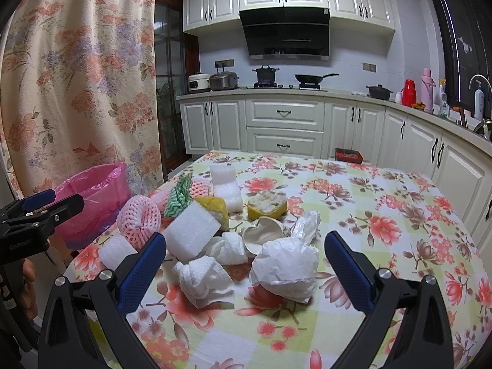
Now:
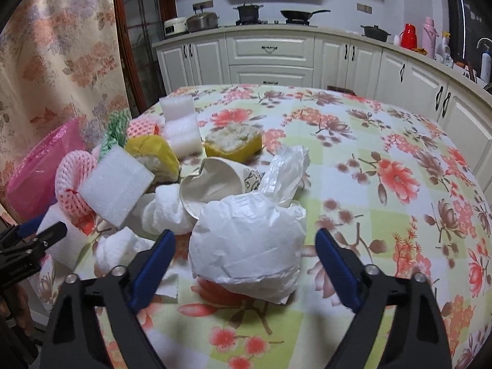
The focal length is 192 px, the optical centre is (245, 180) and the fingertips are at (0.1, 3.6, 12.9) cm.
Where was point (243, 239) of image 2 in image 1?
[288, 259]
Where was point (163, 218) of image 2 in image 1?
[231, 252]
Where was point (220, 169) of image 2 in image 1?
[269, 224]
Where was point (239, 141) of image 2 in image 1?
[273, 206]
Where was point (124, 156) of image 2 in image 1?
[201, 210]
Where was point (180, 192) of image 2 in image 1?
[242, 236]
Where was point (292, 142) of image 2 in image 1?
[308, 207]
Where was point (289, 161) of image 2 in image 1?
[309, 220]
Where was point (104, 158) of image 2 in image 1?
[186, 209]
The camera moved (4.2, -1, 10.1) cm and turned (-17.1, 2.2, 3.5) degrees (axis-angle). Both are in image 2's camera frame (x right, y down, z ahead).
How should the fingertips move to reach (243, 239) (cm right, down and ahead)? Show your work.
In image 1: (288, 259)
Lens distortion: too large to triangulate
Depth ~ 10.2 cm
Right of the camera = (x - centre x) * depth / focal length = (243 - 245) * 10.2 / 192 = -0.1 cm
Down from the camera = (y - centre y) * depth / focal length = (239 - 180) * 10.2 / 192 = 3.1 cm
Offset = (right, down, depth) - fingertips = (-0.1, 3.1, 10.2) - (0.1, 3.6, 12.9) = (-0.2, -0.5, -2.7) cm
Would closing now pinch that exact spot? maybe
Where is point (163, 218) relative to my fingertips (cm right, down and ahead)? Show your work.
In image 1: (231, 252)
Lens distortion: too large to triangulate
Depth ~ 13.9 cm
Right of the camera ~ -6.4 cm
Down from the camera ~ 3.0 cm
Offset = (right, down, depth) - fingertips = (-6.4, 3.0, 13.9) - (0.1, 3.6, 12.9) = (-6.5, -0.6, 1.0) cm
Would closing now pinch that exact spot? no
